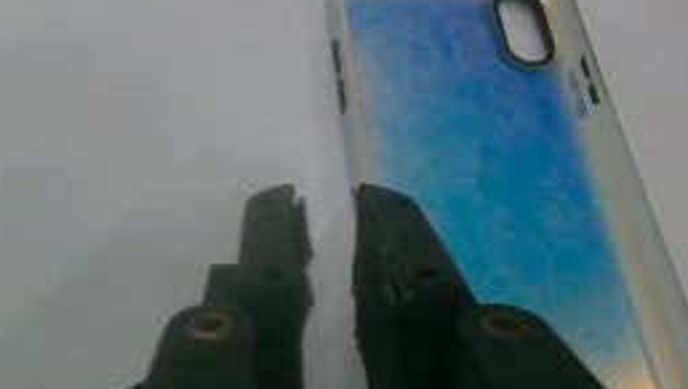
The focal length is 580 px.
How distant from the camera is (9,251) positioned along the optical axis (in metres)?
0.122

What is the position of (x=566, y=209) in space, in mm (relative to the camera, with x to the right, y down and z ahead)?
(58, 4, 162)

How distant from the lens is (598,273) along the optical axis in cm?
15.5

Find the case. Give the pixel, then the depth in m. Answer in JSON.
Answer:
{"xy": [489, 131], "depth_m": 0.168}

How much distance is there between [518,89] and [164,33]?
104 mm

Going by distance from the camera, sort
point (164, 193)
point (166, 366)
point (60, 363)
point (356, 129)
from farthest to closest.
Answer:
1. point (356, 129)
2. point (164, 193)
3. point (60, 363)
4. point (166, 366)

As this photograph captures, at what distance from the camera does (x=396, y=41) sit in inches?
6.93

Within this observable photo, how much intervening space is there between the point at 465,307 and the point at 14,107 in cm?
12.2

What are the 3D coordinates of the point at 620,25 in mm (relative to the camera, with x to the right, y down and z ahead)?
(88, -55, 201)

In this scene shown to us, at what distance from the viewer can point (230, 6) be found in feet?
0.554

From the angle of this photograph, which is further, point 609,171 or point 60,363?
point 609,171

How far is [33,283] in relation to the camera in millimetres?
120

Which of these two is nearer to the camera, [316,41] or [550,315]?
[550,315]

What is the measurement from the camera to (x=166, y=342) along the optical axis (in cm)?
6.7

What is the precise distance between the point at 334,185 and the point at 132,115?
55mm

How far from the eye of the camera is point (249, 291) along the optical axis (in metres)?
0.078

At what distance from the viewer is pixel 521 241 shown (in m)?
0.154
